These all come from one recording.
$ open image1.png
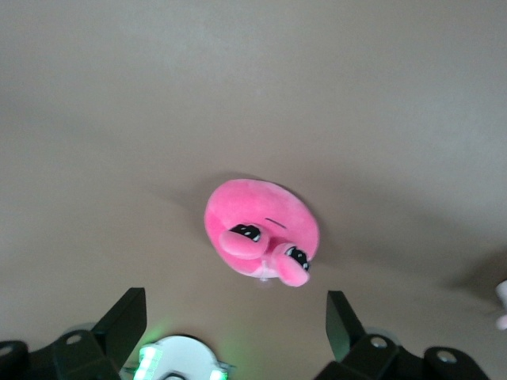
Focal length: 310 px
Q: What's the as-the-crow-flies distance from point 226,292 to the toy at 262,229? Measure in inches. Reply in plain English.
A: It comes to 9.9 in.
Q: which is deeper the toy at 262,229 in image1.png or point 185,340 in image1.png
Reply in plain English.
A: Probably point 185,340 in image1.png.
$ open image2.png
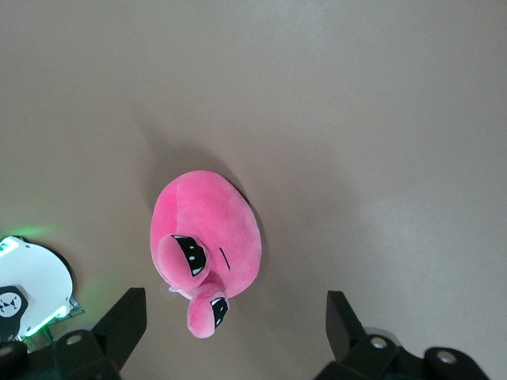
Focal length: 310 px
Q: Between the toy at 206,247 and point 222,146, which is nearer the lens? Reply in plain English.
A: It's the toy at 206,247.
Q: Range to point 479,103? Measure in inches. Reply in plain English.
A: 14.7 in from the camera.
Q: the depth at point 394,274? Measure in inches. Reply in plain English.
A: Somewhere near 18.3 in.
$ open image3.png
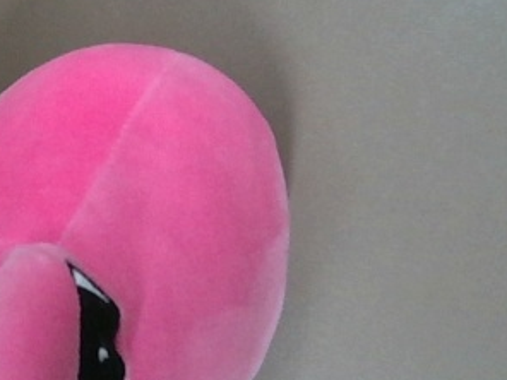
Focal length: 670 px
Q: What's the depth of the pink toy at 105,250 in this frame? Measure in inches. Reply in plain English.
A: Looks like 7.0 in.
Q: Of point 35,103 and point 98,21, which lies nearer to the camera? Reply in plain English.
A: Going with point 35,103.
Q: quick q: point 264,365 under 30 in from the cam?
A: yes
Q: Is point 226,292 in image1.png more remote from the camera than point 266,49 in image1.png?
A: yes
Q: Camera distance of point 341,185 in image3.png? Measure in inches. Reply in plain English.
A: I'd say 11.3 in.
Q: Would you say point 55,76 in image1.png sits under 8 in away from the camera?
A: no
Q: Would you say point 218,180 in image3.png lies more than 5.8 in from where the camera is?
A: yes
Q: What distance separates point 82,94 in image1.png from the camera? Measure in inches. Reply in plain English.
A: The camera is 20.4 in from point 82,94 in image1.png.
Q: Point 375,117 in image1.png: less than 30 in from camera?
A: yes
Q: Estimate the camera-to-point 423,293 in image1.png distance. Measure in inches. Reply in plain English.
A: That's 22.3 in.
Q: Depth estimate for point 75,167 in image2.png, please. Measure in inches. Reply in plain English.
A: About 19.5 in.
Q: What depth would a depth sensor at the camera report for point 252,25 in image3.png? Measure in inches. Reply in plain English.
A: It's 10.8 in away.
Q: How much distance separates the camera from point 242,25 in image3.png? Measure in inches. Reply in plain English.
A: 10.8 in, roughly.
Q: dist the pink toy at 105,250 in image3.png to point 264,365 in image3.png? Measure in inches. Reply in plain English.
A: I get 6.1 in.
